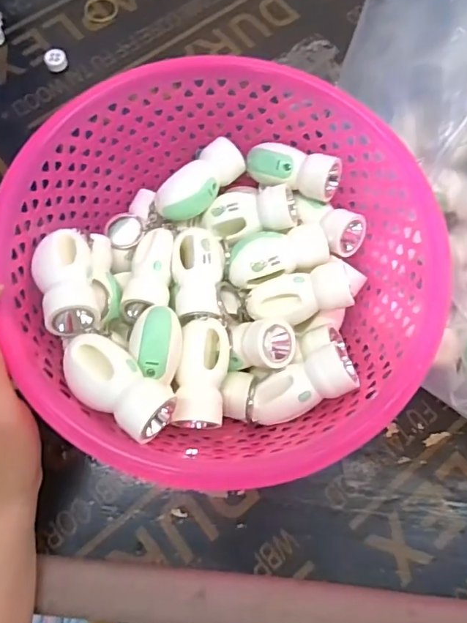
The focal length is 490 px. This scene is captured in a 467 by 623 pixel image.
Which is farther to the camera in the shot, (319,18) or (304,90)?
(319,18)

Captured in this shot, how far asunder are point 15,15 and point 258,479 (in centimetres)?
45.2

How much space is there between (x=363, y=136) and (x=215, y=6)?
0.793 ft

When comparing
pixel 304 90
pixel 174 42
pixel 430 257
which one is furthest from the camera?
pixel 174 42

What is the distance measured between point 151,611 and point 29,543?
8.2cm

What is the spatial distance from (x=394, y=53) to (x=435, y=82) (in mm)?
40

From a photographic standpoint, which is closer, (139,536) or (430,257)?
(430,257)

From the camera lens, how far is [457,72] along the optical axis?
0.318 m

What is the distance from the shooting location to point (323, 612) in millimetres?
297

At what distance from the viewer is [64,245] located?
0.291m

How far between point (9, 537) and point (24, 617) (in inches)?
2.15

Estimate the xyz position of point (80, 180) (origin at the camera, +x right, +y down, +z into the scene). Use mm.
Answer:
(-104, -89, 330)

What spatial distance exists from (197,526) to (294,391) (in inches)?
4.61

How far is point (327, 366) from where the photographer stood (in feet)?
0.935

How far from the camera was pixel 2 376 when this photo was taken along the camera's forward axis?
24.8 centimetres

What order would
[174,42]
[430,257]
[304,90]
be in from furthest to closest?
[174,42]
[304,90]
[430,257]

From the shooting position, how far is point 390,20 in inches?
13.64

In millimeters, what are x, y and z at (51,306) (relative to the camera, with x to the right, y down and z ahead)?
(-101, -3, 274)

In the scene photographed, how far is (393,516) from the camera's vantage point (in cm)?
33.5

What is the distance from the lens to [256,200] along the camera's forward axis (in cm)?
33.0

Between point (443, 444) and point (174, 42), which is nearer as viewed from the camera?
point (443, 444)

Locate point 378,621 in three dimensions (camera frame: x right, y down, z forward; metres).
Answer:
(0.086, 0.184, 0.300)

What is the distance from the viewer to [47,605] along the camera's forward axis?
0.980 ft
